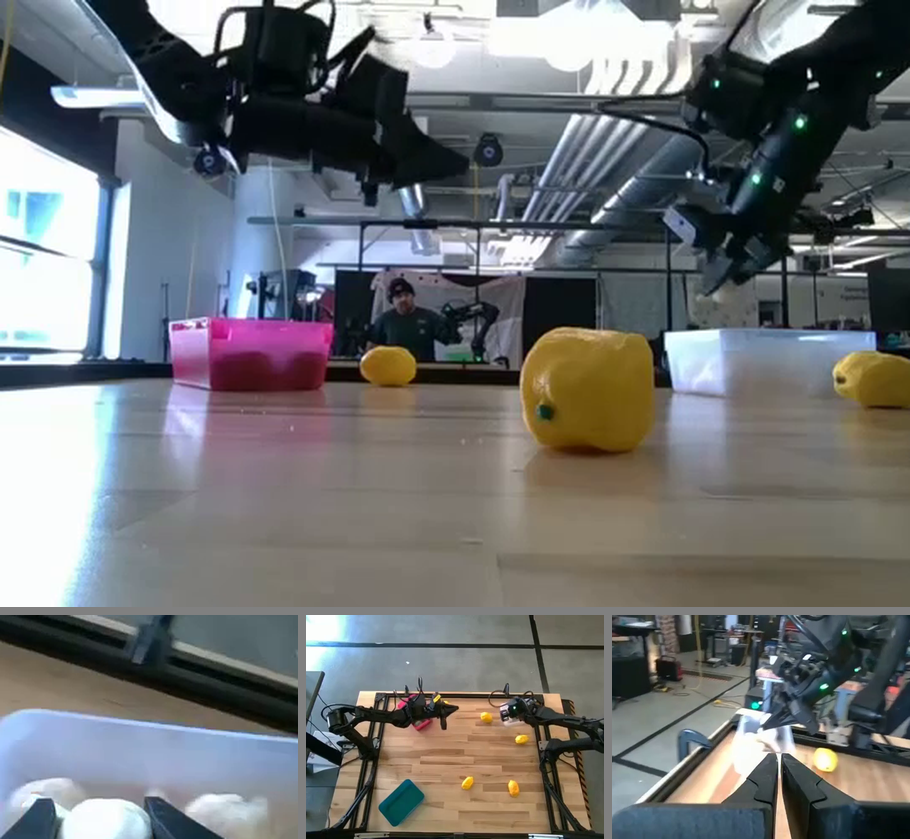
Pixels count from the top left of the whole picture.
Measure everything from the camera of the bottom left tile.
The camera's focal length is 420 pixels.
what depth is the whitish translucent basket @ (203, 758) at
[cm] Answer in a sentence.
The camera sees the whitish translucent basket @ (203, 758) at a depth of 20.1 centimeters.
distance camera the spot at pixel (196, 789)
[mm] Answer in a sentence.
The spot at pixel (196, 789) has a depth from the camera of 210 millimeters.
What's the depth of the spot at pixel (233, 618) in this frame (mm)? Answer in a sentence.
The spot at pixel (233, 618) has a depth from the camera of 1557 millimeters.
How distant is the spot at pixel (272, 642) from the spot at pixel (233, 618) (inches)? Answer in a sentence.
The estimated distance from the spot at pixel (272, 642) to the spot at pixel (233, 618) is 6.2 inches.
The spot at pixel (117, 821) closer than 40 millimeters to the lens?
no
